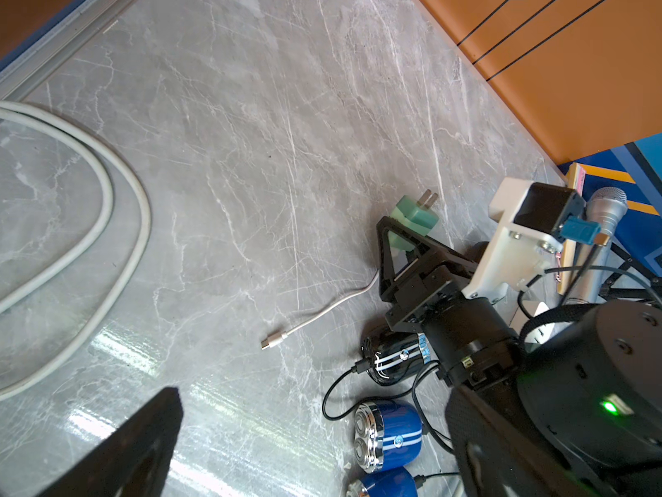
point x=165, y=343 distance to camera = 22.6 centimetres
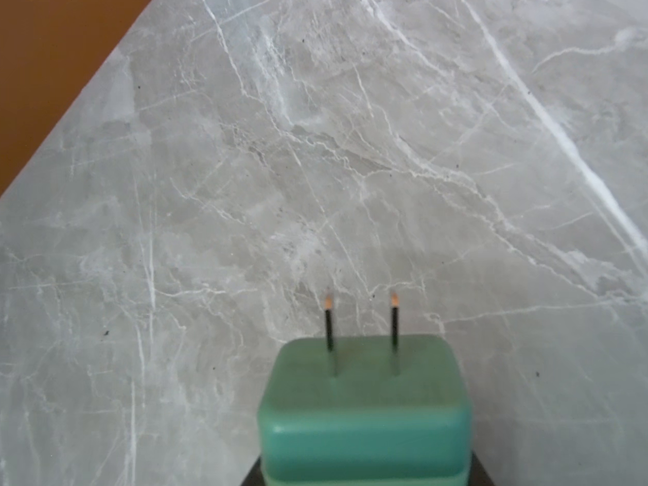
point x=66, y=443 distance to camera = 16.7 centimetres
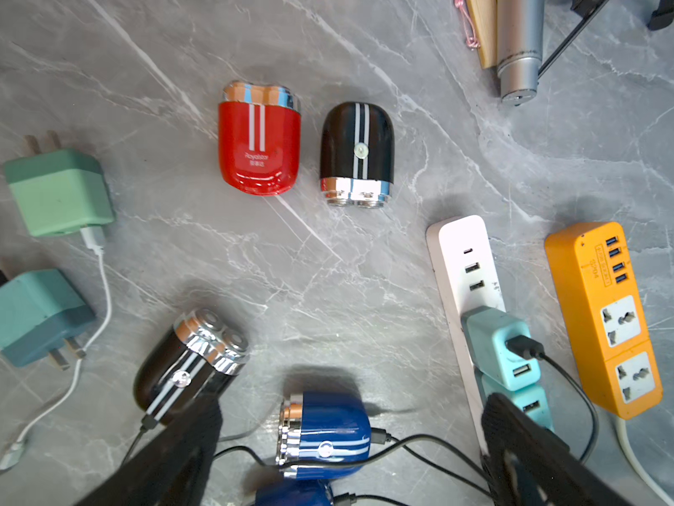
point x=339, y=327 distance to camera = 23.7 centimetres
